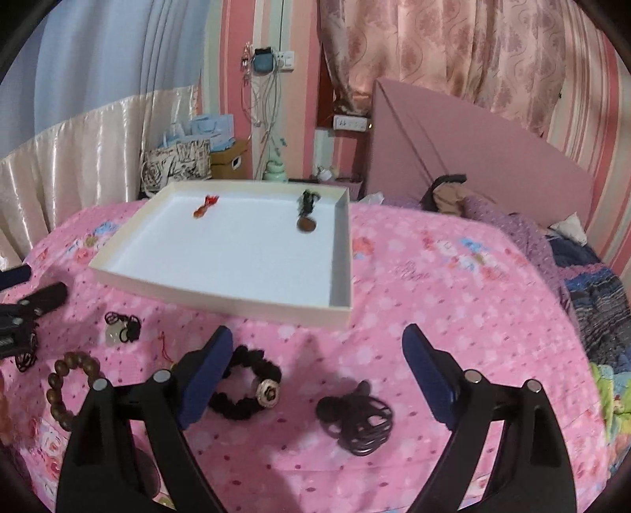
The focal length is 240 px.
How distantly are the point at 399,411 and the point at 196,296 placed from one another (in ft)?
0.681

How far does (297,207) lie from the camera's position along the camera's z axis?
386 mm

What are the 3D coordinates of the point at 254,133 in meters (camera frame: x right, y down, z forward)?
(-0.281, -0.572, 0.979)

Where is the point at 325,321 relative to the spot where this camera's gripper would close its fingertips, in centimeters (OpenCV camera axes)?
(0.8, 1.9, 8.4)

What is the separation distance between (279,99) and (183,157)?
510 mm

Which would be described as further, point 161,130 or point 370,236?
point 161,130

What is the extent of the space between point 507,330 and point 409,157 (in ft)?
2.904

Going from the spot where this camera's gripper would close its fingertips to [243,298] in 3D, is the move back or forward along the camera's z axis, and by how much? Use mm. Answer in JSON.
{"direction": "forward", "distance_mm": 74}

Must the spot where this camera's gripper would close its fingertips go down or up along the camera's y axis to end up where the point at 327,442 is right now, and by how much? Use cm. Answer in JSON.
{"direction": "down", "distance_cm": 9.9}

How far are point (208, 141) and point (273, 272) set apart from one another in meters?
0.682

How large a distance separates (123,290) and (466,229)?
0.545 metres

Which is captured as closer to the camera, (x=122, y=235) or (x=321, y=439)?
(x=321, y=439)

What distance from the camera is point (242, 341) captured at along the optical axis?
0.206 metres

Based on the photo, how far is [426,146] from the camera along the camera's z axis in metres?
0.887

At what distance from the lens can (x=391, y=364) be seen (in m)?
0.193

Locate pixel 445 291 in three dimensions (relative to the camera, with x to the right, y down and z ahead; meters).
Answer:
(0.152, 0.038, 0.255)

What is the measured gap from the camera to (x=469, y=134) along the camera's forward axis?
2.782 feet

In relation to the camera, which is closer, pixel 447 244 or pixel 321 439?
pixel 321 439

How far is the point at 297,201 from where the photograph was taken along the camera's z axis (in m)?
0.397

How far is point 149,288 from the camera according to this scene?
8.40 inches

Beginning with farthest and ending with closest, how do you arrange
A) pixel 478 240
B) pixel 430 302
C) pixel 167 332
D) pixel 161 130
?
pixel 161 130 → pixel 478 240 → pixel 430 302 → pixel 167 332

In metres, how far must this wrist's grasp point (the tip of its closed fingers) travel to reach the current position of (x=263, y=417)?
0.098

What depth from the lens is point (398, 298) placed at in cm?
25.0

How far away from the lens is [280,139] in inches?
37.20

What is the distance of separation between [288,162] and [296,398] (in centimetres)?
107.0

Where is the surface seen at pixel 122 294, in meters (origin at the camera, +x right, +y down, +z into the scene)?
(-0.238, 0.044, 0.227)

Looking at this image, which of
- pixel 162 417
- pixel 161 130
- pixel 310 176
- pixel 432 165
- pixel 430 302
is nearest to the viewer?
pixel 162 417
